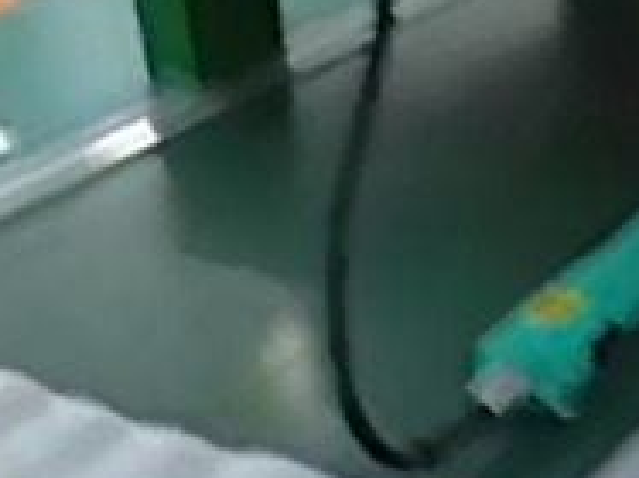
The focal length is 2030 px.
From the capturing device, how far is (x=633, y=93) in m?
1.626

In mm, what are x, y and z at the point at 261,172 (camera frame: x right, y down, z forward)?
(-33, -38, 1179)

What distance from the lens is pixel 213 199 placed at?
1.167m

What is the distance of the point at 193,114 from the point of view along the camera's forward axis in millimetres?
1187

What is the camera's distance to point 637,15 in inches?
62.44

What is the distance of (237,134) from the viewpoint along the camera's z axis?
1.173 m

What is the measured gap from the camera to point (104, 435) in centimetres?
69.8

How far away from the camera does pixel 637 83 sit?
1627 millimetres

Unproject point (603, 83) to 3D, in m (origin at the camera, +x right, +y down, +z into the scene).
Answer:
(0.231, -0.127, 1.642)

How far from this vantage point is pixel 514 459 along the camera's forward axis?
700mm

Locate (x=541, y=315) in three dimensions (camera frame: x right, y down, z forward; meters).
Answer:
(0.083, 0.029, 0.752)

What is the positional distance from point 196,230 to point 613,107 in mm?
569

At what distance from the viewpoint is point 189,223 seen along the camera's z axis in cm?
117.5
